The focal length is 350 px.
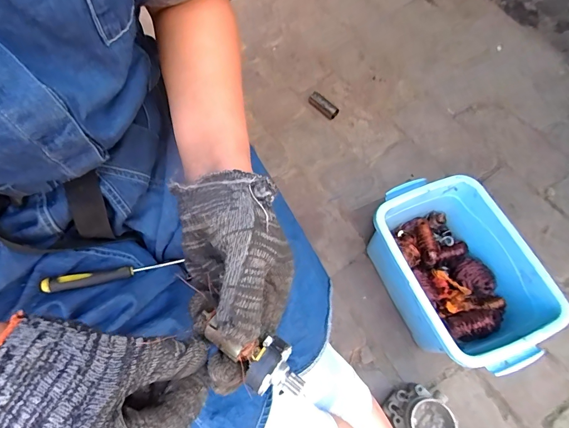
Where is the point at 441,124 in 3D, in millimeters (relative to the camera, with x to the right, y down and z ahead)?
(354, -204, 831)

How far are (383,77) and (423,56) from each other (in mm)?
129

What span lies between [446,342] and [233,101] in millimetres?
437

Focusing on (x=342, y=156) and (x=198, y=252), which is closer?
(x=198, y=252)

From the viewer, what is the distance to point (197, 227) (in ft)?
0.818

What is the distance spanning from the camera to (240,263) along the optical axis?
0.217 m

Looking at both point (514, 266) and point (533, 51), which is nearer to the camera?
point (514, 266)

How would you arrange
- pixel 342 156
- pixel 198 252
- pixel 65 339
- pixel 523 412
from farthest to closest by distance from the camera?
pixel 342 156 → pixel 523 412 → pixel 198 252 → pixel 65 339

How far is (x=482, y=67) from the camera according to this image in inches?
36.29

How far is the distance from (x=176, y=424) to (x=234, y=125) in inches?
8.11

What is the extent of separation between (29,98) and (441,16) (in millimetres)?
1069

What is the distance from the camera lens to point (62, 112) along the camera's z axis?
0.673ft

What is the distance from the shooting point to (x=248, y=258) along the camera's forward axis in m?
0.217

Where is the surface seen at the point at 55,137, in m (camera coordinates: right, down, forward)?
(-0.149, -0.050, 0.216)

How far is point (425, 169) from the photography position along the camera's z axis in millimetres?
794

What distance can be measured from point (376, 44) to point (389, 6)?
0.159 meters

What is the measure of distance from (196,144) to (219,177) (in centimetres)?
5.1

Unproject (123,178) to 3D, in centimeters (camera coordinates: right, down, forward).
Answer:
(-16.8, -3.7, 35.1)

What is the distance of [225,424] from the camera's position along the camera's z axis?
341 mm

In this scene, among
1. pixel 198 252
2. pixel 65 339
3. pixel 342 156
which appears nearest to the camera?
pixel 65 339

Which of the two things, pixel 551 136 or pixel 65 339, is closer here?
pixel 65 339

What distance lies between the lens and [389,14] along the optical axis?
3.210 ft

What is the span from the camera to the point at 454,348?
0.504m
